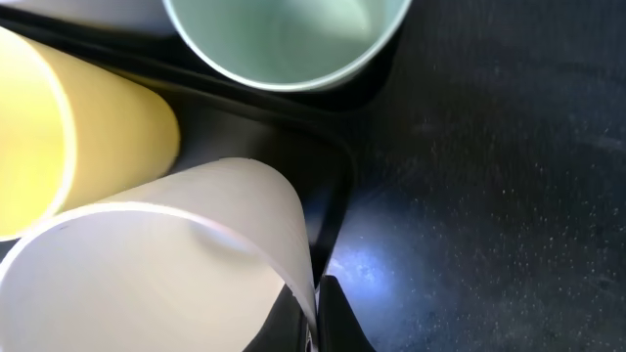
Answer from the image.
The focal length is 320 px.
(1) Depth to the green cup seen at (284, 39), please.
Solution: 16.8 centimetres
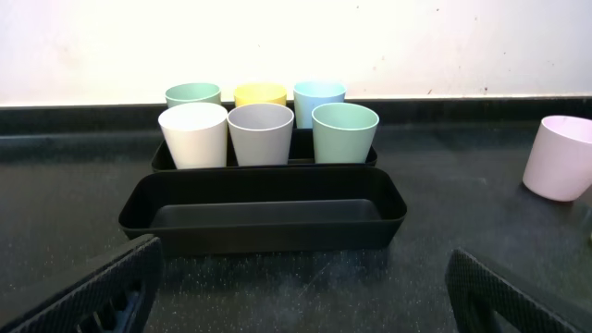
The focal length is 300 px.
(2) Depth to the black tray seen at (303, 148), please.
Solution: 41.9 centimetres
